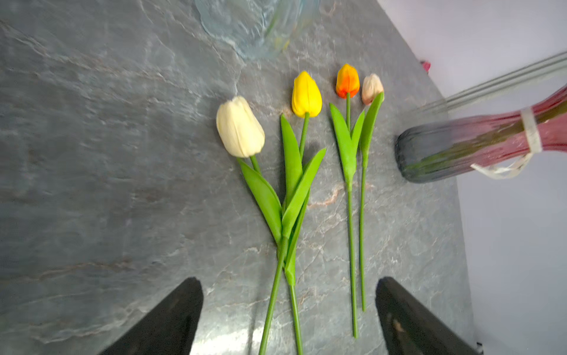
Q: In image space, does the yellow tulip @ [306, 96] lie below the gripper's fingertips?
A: No.
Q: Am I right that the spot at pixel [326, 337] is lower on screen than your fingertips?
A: Yes.
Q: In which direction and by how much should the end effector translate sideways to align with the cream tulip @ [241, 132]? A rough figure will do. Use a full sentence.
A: The sideways correction needed to align the end effector with the cream tulip @ [241, 132] is 3 centimeters to the left.
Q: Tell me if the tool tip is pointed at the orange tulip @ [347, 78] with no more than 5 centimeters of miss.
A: no
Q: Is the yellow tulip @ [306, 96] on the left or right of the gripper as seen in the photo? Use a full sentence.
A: To grasp the yellow tulip @ [306, 96], the jaws have to slide right.
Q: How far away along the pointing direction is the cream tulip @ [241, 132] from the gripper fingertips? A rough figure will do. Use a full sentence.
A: The approach depth from the fingertips to the cream tulip @ [241, 132] is about 9 centimeters.
